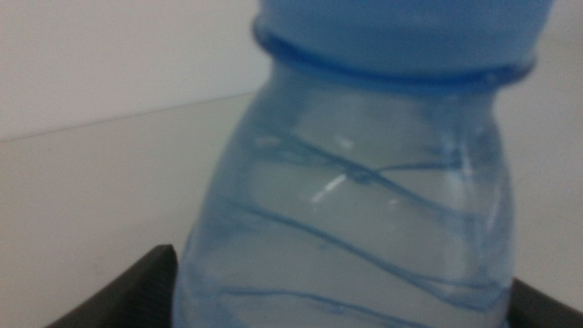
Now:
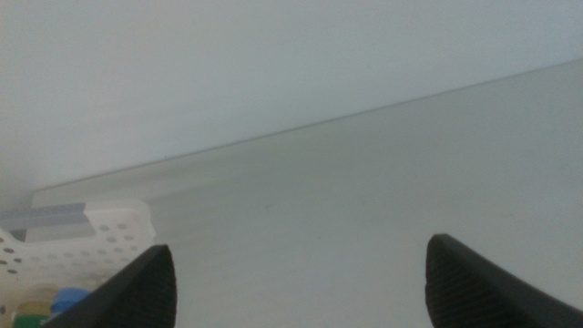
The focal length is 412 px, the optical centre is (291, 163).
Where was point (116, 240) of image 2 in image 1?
out of view
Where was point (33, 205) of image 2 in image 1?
out of view
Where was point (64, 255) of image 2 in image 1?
out of view
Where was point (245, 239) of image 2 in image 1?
out of view
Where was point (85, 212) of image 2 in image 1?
out of view
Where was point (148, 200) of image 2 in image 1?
out of view
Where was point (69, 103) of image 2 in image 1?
out of view
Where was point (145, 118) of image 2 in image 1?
out of view
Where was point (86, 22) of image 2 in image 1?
out of view
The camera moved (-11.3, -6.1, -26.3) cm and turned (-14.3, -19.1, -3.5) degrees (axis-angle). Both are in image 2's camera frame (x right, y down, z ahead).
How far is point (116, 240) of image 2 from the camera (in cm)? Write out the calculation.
Same point in image 1: out of view, so can't triangulate
Estimated depth ≈ 35.2 cm
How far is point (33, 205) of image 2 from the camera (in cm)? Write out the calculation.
Same point in image 1: out of view, so can't triangulate
Estimated depth ≈ 54.9 cm
